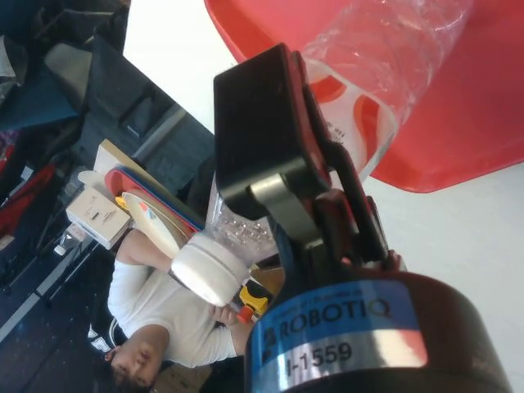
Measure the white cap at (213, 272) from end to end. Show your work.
Actual span ≈ 3.1 cm
Edges: (182, 249), (237, 290)
Span in pixels = √((237 - 182)² + (290 - 249)²) = 69 px
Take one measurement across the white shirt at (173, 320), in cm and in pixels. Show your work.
Actual span ≈ 54.1 cm
Edges: (110, 284), (234, 355)
Span in pixels = √((234 - 110)² + (355 - 284)²) = 143 px
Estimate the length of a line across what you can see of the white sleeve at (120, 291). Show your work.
Actual span ≈ 10.0 cm
Edges: (110, 290), (137, 295)
Span in pixels = √((137 - 110)² + (295 - 290)²) = 27 px
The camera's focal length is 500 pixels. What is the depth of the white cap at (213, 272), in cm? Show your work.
Distance = focal length × actual span / span in pixels = 500 × 3.1 / 69 = 22.5 cm
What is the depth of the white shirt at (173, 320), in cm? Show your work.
Distance = focal length × actual span / span in pixels = 500 × 54.1 / 143 = 189.2 cm
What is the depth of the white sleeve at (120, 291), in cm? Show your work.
Distance = focal length × actual span / span in pixels = 500 × 10.0 / 27 = 185.2 cm
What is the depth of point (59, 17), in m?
2.354
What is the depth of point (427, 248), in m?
0.548
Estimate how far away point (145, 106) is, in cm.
150.6
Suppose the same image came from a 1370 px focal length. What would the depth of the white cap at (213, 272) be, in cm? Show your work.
Distance = focal length × actual span / span in pixels = 1370 × 3.1 / 69 = 61.6 cm
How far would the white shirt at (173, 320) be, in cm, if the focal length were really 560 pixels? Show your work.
Distance = focal length × actual span / span in pixels = 560 × 54.1 / 143 = 211.9 cm
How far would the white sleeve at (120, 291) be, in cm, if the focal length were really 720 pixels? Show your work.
Distance = focal length × actual span / span in pixels = 720 × 10.0 / 27 = 266.7 cm
